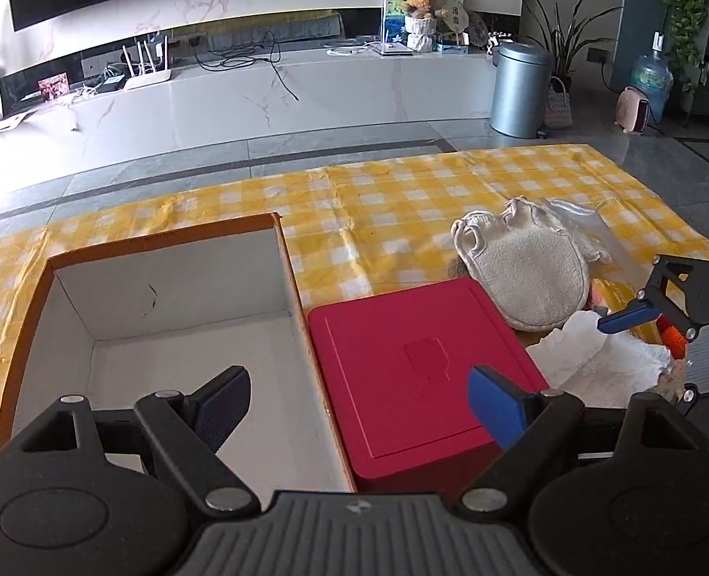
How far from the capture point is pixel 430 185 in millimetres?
586

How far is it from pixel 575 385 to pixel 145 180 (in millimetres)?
1534

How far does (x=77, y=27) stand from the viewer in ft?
4.242

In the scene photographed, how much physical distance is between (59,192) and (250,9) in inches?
41.96

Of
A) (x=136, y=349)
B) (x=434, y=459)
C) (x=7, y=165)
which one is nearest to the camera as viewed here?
(x=434, y=459)

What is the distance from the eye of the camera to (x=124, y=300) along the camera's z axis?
0.348 meters

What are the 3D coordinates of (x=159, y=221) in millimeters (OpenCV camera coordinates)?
(-254, -84, 526)

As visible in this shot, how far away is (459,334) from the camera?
0.238 m

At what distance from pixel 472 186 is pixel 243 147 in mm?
1225

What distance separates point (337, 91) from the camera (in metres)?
1.597

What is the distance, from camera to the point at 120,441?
0.084 meters

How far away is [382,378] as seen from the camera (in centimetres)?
21.6

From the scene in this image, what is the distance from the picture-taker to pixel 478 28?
169.9cm

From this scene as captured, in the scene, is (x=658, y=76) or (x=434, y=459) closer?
(x=434, y=459)

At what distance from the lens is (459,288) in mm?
268

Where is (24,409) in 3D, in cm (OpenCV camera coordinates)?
(-21.5, 8.2, 21.7)

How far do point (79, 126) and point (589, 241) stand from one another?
1.734 metres

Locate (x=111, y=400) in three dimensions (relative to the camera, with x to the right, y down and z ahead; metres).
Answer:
(-0.207, 0.098, 0.324)

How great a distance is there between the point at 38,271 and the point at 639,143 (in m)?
2.366

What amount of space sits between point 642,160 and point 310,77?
151.8cm

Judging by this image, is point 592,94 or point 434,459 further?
point 592,94

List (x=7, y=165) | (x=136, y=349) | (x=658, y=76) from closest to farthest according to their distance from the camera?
(x=136, y=349), (x=7, y=165), (x=658, y=76)

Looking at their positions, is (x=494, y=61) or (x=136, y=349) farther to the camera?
(x=494, y=61)
